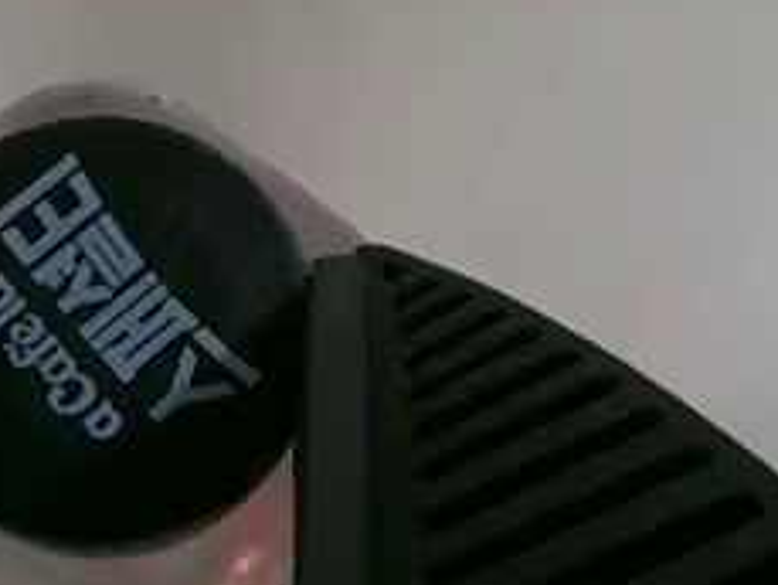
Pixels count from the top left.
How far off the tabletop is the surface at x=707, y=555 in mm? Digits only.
249
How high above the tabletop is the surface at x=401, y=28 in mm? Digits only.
0
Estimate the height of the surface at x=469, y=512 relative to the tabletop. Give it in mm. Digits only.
243
